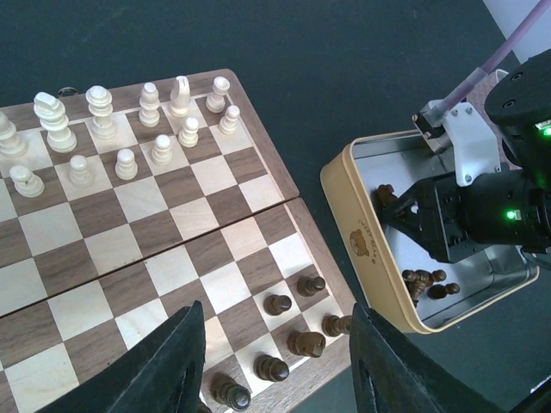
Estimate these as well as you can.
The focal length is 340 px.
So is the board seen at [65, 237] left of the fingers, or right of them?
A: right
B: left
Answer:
B
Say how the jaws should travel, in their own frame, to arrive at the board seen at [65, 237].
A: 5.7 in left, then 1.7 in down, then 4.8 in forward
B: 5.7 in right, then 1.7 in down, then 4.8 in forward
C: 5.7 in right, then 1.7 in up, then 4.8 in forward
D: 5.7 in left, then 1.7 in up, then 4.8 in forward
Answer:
A
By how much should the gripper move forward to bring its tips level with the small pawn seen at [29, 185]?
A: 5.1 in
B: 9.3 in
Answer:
A
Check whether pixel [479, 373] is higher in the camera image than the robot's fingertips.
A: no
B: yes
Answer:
A
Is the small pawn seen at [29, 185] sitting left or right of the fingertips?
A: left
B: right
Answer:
A
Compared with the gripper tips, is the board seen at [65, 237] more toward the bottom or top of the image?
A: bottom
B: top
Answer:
B
